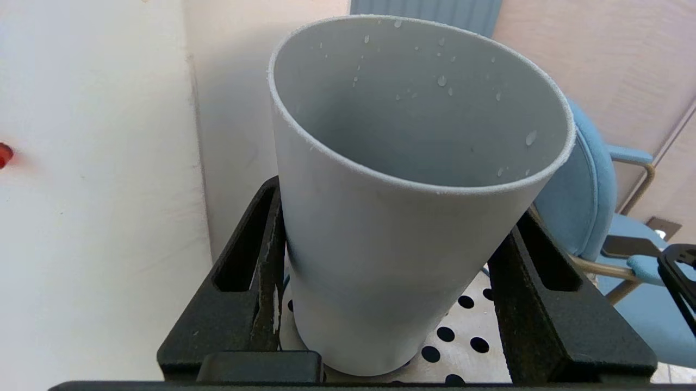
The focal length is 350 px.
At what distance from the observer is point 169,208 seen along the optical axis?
0.369ft

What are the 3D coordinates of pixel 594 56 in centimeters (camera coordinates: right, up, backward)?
(67.3, 38.7, -97.3)

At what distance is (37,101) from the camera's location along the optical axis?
0.085 m

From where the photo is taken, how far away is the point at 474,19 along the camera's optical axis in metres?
0.965

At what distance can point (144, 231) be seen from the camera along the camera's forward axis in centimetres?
11.3

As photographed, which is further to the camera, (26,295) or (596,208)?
(596,208)

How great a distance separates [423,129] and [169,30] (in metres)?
0.088

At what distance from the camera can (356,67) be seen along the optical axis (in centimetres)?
12.0

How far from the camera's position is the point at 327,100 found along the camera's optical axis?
4.82 inches

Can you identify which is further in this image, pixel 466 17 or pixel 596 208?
pixel 466 17

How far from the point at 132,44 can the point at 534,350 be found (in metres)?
0.122

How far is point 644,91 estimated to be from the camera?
3.296ft

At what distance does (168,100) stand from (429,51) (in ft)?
0.270

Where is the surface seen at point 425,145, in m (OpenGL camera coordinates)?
(0.030, 0.020, -0.138)

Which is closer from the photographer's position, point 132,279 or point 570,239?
point 132,279

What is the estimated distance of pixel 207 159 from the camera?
0.365 ft
